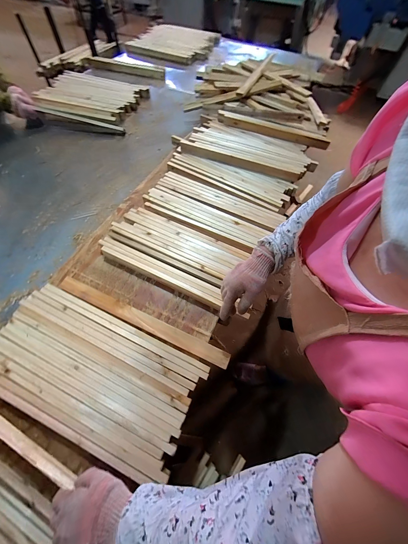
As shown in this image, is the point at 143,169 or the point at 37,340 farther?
the point at 143,169

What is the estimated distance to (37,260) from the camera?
26.96 inches

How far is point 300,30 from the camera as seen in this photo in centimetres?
171.9

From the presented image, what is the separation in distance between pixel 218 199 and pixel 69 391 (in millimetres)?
698

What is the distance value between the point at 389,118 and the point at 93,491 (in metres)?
0.742

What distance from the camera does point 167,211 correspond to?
73.3 cm

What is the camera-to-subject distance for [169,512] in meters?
0.293

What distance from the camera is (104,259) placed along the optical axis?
0.677 metres

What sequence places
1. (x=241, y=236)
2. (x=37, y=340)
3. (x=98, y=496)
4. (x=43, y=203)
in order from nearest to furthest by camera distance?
(x=98, y=496) < (x=37, y=340) < (x=241, y=236) < (x=43, y=203)

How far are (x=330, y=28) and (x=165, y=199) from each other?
7.960ft

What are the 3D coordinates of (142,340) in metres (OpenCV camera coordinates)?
(-0.154, 0.171, 0.535)

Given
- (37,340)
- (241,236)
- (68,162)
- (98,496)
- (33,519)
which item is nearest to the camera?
(98,496)

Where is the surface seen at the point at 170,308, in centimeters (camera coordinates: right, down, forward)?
(-9.7, 10.4, 61.7)

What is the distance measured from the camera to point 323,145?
0.906 metres

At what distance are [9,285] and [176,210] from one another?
0.553 m

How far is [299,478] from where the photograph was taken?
212 millimetres

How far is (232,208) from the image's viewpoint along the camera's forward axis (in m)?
0.754

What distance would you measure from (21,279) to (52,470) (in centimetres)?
50.9

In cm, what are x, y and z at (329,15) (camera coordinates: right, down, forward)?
(104.7, -214.3, 178.3)

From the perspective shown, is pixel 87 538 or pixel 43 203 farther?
pixel 43 203

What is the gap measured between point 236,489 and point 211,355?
0.908ft

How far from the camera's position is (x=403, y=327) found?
171mm

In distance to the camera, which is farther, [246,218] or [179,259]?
[246,218]
